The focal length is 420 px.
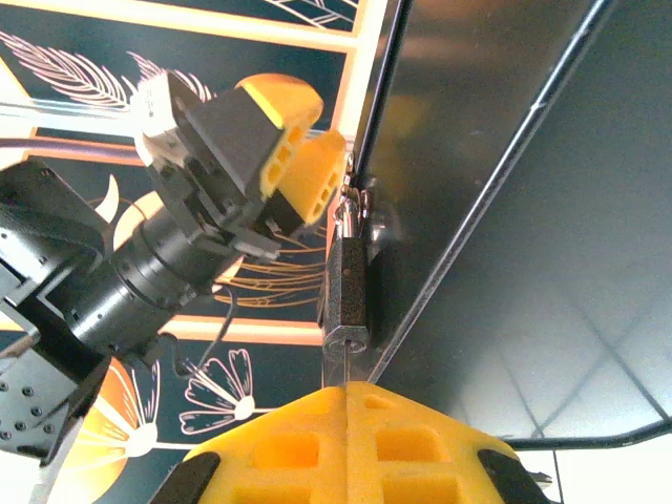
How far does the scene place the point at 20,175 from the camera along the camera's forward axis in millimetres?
231

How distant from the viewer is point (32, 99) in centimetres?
82.9

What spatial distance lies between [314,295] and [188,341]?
0.24 metres

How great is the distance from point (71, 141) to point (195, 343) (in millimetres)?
501

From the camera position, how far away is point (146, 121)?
25.4cm

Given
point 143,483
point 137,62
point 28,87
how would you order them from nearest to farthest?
1. point 143,483
2. point 137,62
3. point 28,87

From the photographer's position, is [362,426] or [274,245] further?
[274,245]

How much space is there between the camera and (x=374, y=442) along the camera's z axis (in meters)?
0.07

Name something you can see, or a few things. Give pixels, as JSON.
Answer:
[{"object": "black box", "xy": [525, 209]}, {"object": "dark padlock", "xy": [343, 284]}, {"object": "key", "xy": [348, 365]}]

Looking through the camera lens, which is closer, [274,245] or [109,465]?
[274,245]

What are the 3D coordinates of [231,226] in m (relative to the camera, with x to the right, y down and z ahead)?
(-0.054, -0.015, 0.213)

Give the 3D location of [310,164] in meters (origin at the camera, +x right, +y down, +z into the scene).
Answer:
(-0.017, -0.062, 0.280)

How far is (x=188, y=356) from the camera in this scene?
28.84 inches

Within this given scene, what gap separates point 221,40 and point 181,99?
1.681 feet

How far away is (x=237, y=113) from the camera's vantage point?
0.684 ft

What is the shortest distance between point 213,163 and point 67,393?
0.513 feet

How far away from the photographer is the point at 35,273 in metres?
0.23

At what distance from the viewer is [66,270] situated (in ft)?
0.79
